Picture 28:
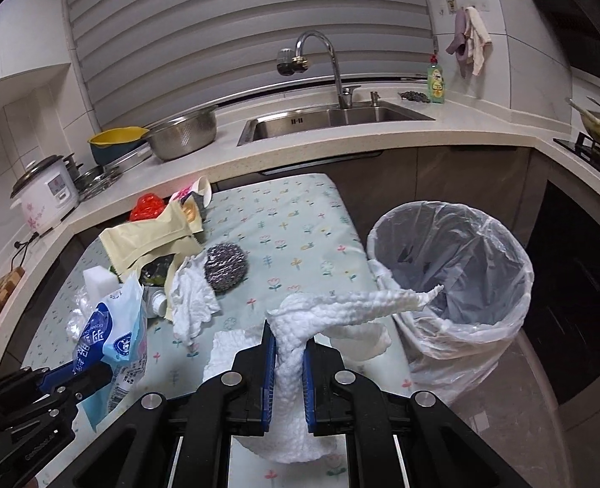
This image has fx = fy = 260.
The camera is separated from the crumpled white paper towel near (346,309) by 11.7 cm.
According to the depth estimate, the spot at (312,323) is 11.2 cm from the camera.
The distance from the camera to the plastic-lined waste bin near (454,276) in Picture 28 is 43.9 cm.
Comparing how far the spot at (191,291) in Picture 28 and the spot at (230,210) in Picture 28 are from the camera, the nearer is the spot at (191,291) in Picture 28.
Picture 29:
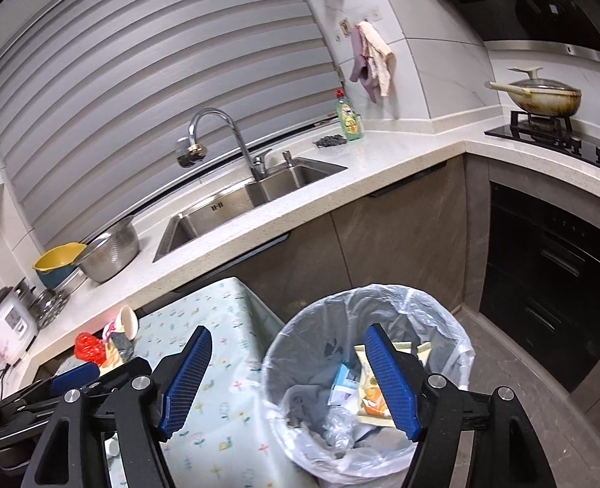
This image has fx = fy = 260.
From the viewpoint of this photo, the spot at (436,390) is 6.7 cm away.
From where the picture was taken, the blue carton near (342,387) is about 41.2 cm away.
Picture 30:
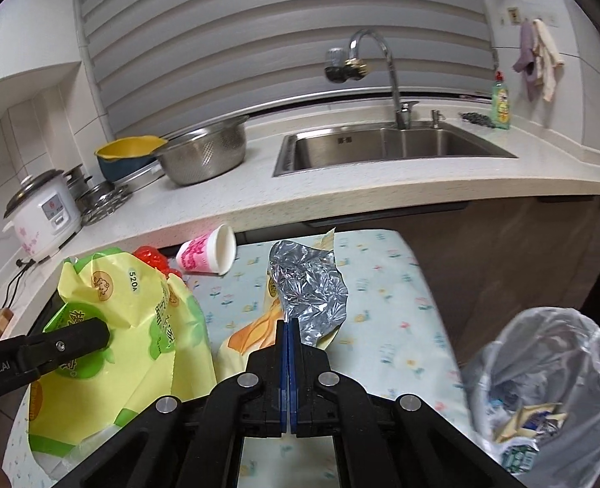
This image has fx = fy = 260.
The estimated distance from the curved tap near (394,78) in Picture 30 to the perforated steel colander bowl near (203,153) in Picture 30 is 59.7 cm.
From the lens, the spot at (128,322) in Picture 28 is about 14.2 cm away.
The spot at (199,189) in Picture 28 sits 52.2 cm from the camera.
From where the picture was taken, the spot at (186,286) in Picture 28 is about 28.5 cm away.
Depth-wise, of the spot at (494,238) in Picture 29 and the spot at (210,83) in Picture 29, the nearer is the spot at (494,238) in Picture 29.
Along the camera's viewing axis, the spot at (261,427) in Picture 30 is 6.1 cm out.
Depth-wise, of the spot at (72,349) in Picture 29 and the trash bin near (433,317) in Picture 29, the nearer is the trash bin near (433,317) in Picture 29.
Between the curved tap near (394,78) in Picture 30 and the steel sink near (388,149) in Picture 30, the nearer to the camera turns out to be the curved tap.
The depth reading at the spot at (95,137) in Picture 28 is 77.6 cm.
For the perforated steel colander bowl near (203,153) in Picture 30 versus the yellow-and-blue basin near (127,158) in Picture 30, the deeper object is the yellow-and-blue basin.
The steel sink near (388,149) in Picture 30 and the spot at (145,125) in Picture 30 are 94.1 cm apart.
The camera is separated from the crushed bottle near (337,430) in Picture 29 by 34.0 cm.
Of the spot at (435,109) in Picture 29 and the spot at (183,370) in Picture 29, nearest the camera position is the spot at (183,370) in Picture 29.
